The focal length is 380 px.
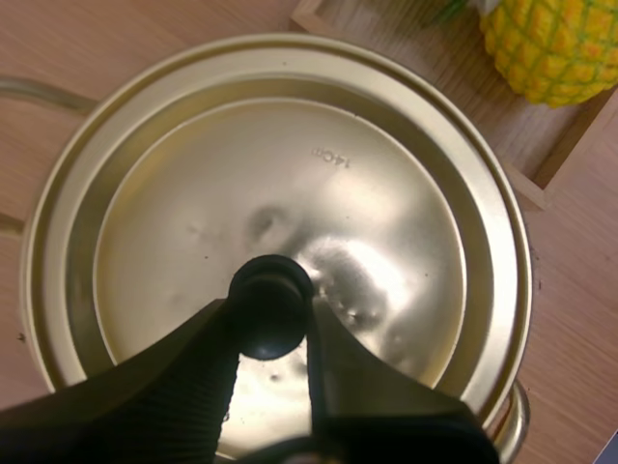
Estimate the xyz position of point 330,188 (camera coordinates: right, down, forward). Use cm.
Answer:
(0.5, -1.6, 13.7)

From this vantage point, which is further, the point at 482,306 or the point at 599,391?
the point at 599,391

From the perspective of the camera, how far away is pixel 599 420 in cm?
23.0

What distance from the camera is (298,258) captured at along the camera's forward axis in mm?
139

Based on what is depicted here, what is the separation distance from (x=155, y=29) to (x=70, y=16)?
0.041m

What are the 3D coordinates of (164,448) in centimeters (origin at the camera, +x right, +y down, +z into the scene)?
(-3.1, 4.4, 7.5)

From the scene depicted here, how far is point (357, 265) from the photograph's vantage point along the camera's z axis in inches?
5.47

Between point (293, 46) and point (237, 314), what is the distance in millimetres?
89

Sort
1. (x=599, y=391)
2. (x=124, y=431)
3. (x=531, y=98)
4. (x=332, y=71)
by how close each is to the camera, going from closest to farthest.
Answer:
(x=124, y=431), (x=332, y=71), (x=531, y=98), (x=599, y=391)

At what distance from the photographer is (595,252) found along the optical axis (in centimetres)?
22.0

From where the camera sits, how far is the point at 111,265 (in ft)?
0.451

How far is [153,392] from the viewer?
0.069 meters

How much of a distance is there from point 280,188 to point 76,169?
70mm

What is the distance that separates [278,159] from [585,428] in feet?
0.823

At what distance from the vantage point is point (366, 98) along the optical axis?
129 mm

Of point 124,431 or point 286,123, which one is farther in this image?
point 286,123

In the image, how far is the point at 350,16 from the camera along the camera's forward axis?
0.189 meters

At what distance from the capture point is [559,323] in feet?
0.729

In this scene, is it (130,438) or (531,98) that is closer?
(130,438)

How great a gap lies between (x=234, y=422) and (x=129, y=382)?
0.277 ft

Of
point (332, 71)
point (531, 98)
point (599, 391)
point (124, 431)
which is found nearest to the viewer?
point (124, 431)

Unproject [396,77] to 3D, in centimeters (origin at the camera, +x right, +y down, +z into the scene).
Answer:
(2.7, -5.1, 12.6)

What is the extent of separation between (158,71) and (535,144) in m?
0.190
